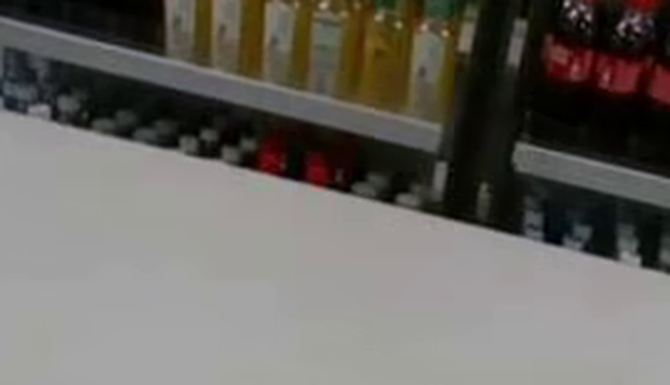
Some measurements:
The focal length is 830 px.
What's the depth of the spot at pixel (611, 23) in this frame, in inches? It's 42.3 inches away.
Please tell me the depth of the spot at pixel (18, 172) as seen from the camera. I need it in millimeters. 637 millimeters, roughly.
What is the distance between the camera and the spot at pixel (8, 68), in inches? I'd estimate 62.3 inches.
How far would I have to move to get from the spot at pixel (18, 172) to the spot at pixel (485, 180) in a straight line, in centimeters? Just about 60.8 centimeters.
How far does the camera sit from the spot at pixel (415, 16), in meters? Roughly 1.172 meters.
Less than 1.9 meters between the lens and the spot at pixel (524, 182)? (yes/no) Yes
